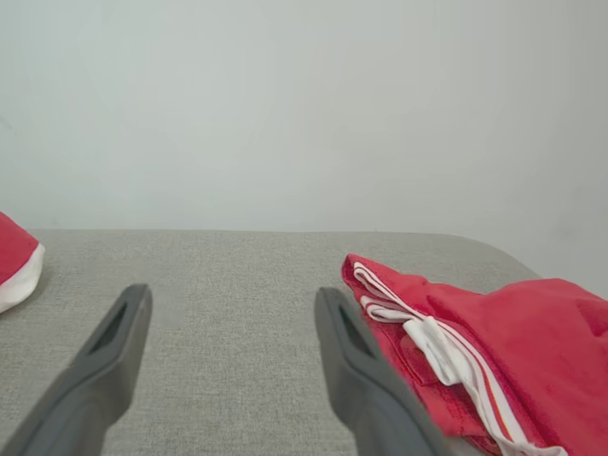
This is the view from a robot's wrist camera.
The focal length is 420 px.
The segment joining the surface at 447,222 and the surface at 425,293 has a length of 429 millimetres.
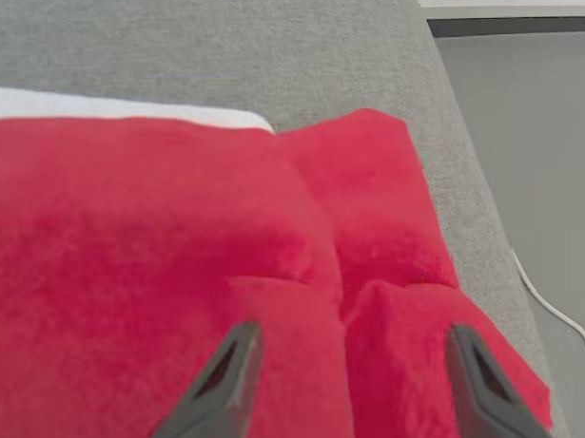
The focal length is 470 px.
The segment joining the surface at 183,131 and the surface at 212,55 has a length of 60 millimetres.
